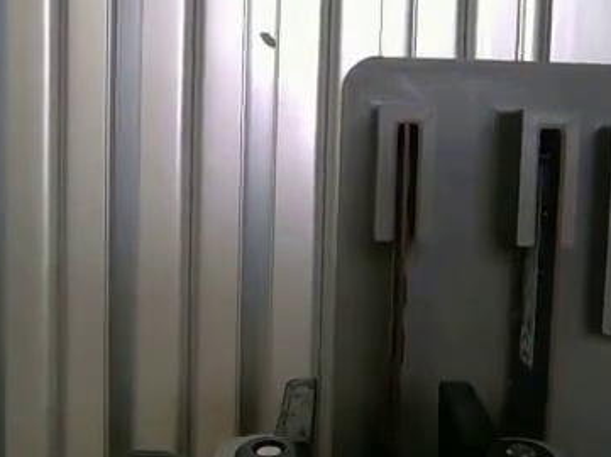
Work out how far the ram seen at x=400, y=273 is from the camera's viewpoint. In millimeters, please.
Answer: 191 mm.
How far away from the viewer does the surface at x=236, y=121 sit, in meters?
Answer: 0.196 m.
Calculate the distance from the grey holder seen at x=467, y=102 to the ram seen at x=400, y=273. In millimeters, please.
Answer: 52 mm.
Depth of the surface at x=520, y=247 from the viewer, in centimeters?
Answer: 18.9 cm.
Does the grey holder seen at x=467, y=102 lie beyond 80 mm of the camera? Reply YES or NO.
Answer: YES.
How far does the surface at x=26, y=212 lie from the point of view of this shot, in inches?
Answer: 7.9 in.
